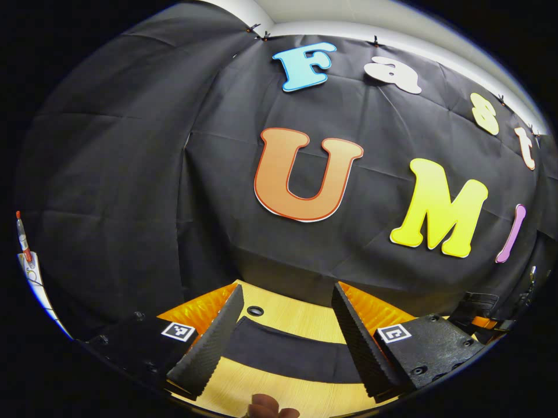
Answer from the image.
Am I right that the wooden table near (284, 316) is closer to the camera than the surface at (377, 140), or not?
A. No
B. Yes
A

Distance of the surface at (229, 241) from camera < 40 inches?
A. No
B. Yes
B

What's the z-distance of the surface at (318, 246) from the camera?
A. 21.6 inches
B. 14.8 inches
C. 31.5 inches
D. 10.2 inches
A

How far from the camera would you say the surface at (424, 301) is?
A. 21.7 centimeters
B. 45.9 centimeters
B

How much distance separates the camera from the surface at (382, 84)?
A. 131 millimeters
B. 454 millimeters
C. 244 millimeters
B

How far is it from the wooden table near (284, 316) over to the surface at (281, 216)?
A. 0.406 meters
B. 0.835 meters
A

